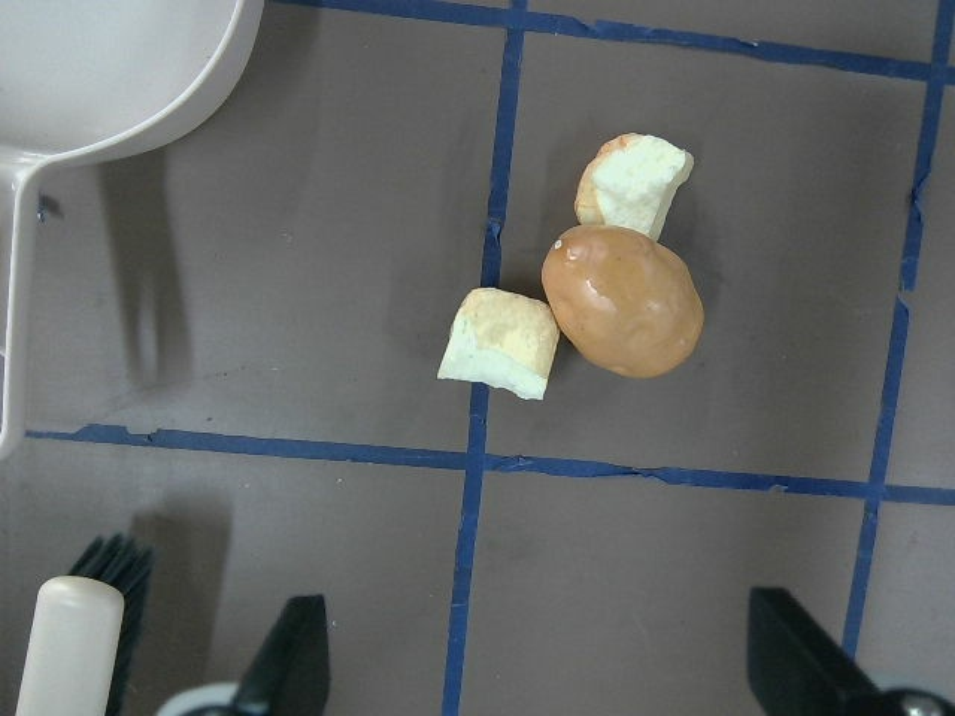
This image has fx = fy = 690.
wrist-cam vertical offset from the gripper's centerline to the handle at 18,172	12.2 centimetres up
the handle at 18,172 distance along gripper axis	15.1 centimetres
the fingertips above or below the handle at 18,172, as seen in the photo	below
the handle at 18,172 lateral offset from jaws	21.2 centimetres left
